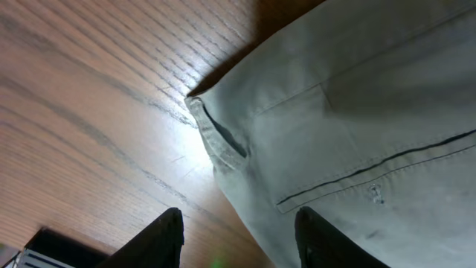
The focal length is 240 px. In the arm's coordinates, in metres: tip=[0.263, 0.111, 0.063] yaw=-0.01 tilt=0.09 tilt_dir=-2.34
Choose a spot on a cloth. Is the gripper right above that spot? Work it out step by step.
Cloth: pixel (336, 118)
Spot straight below the gripper: (245, 130)
Error right in the picture ~ 0.055 m
Error up in the picture ~ 0.012 m
Picture right, in the arm's axes = (cos(yaw), sin(yaw)) = (cos(-0.01), sin(-0.01)) = (1.000, -0.010)
Picture up, in the arm's axes = (-sin(yaw), cos(yaw)) = (0.010, 1.000)
Move = error right * picture right + error up * picture up = 0.055 * (1.000, -0.010) + 0.012 * (0.010, 1.000) = (0.055, 0.011) m
Goal = tip + move = (0.263, 0.111) + (0.055, 0.011) = (0.318, 0.122) m
Length of the move = sqrt(0.055**2 + 0.011**2) = 0.056 m
Lined up (within 0.02 m)? 0.056 >= 0.02, so no
